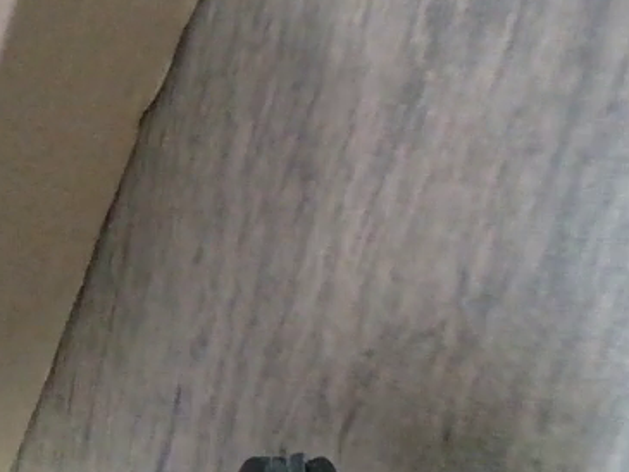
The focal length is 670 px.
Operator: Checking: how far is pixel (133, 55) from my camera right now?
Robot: approximately 10.4cm
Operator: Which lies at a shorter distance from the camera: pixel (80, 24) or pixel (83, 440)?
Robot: pixel (80, 24)
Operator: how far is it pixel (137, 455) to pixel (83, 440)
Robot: approximately 1.1cm
